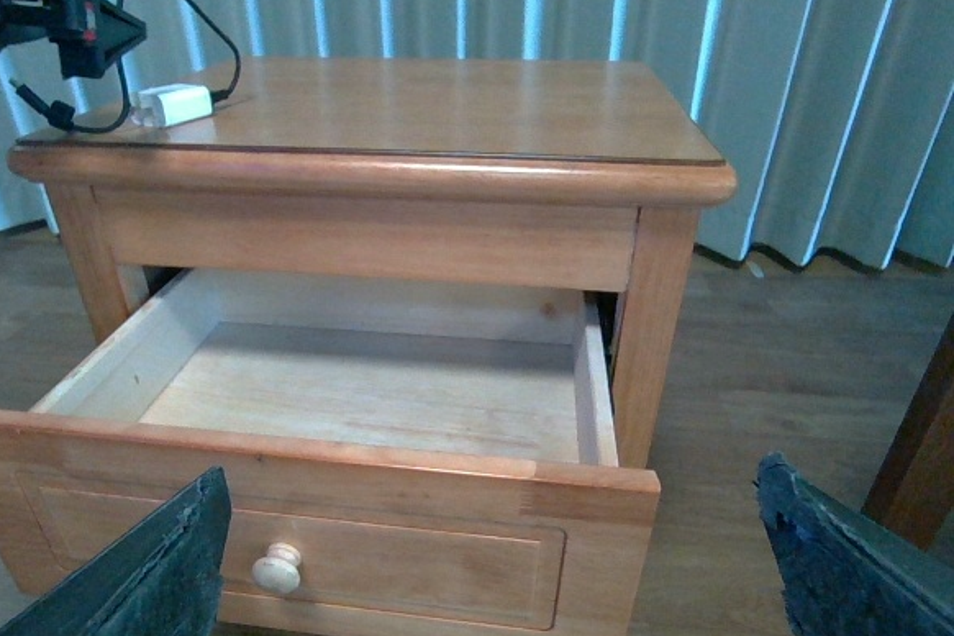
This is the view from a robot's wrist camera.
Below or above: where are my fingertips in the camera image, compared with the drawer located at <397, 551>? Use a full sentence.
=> In the camera image, the fingertips are above the drawer located at <397, 551>.
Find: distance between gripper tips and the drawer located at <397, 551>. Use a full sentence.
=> The gap between the jaw tips and the drawer located at <397, 551> is about 248 millimetres.
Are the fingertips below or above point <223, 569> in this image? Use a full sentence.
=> The fingertips appear above point <223, 569> in the image.
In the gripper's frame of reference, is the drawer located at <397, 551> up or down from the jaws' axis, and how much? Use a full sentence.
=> In the gripper's frame, the vertical correction needed to align with the drawer located at <397, 551> is 191 millimetres down.
